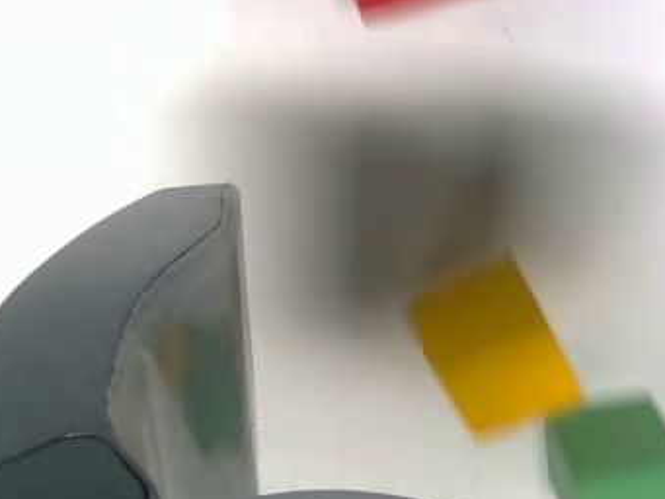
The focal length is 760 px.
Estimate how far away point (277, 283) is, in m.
0.283
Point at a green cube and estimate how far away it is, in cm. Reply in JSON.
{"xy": [619, 470], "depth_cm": 27.2}
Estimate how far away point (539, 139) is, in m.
0.249
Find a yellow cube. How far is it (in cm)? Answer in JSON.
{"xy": [490, 344], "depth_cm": 25.8}
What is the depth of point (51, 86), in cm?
25.1
